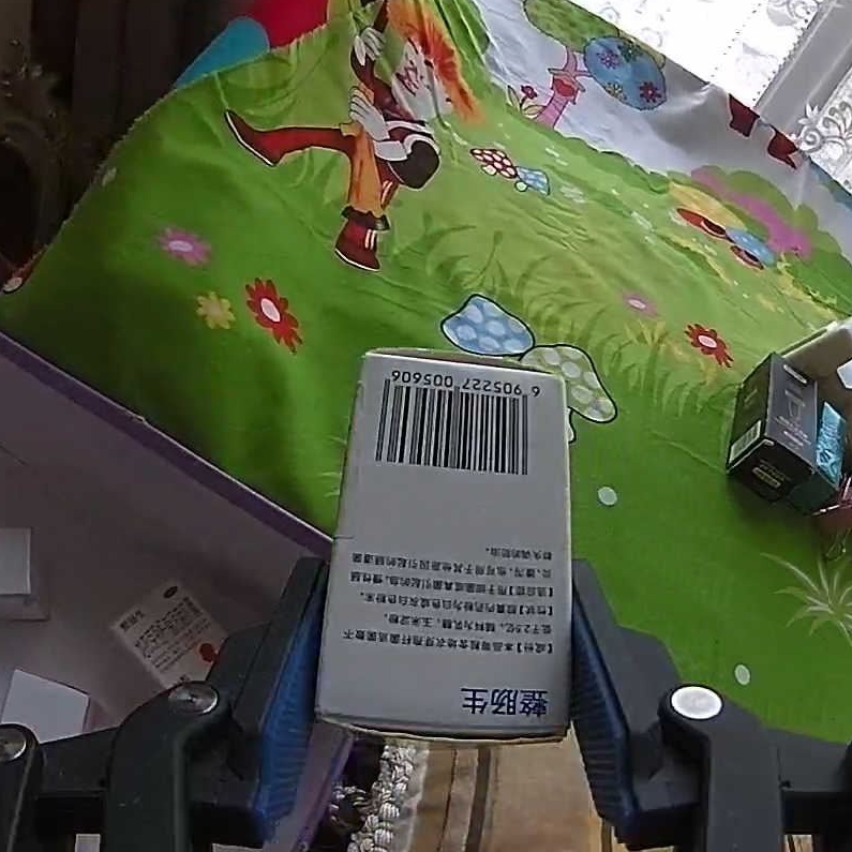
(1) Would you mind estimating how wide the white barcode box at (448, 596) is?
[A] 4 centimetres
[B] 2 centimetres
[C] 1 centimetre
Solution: [A]
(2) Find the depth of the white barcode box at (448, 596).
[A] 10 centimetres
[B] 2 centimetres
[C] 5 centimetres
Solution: [A]
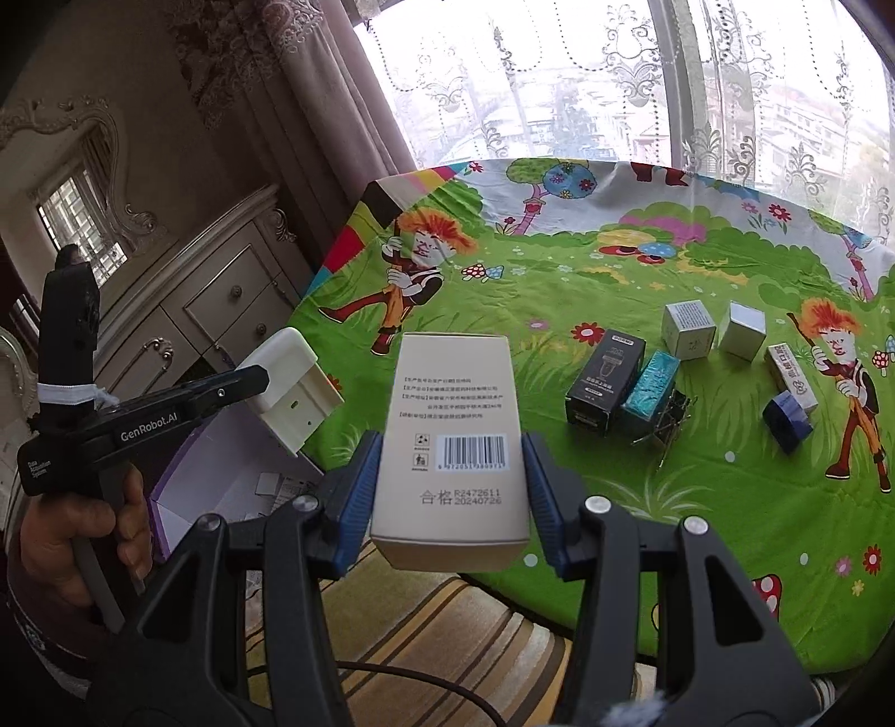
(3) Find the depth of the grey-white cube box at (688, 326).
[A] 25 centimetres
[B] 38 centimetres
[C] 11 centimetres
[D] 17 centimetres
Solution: [A]
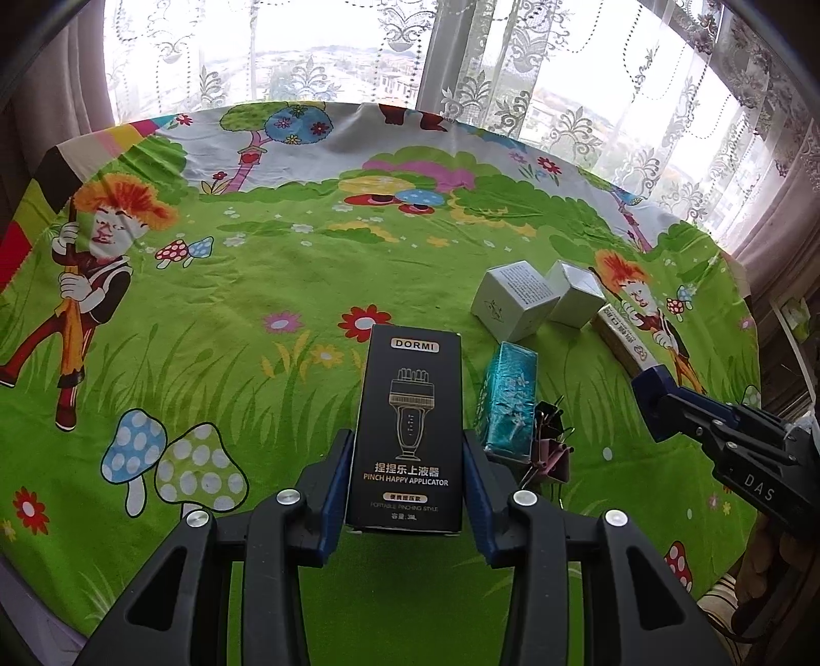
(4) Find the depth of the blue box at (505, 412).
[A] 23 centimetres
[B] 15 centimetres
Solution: [B]
